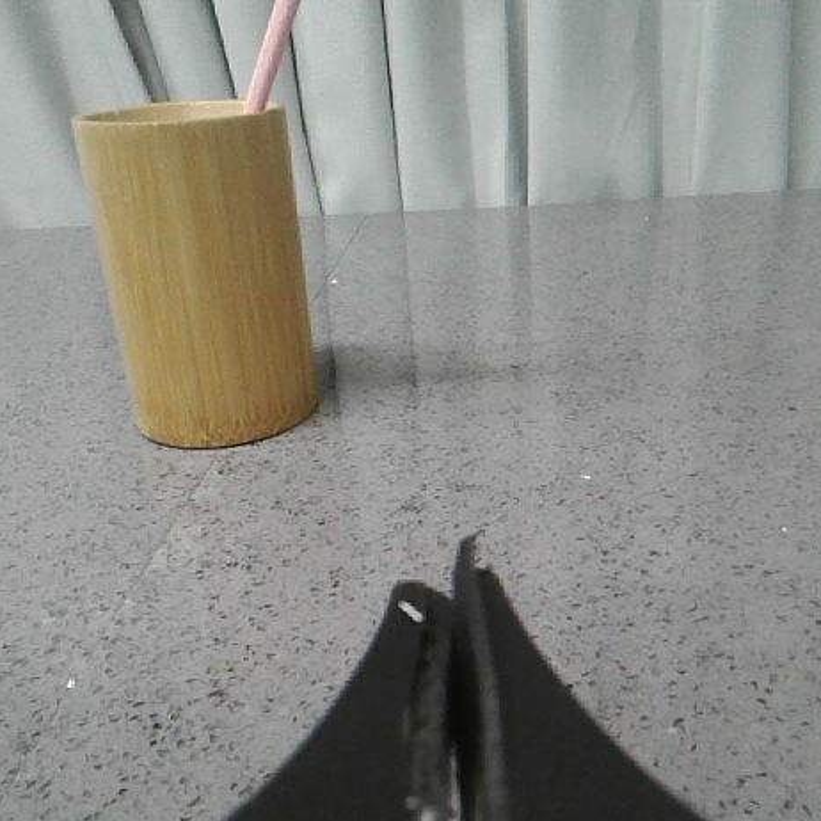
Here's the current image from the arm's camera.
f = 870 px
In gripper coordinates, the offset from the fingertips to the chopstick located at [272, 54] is 6.4 centimeters left, 7.8 centimeters up and 25.2 centimeters forward.
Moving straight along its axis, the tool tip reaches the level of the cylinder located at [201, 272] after 23.2 centimeters.
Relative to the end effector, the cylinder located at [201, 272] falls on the left.
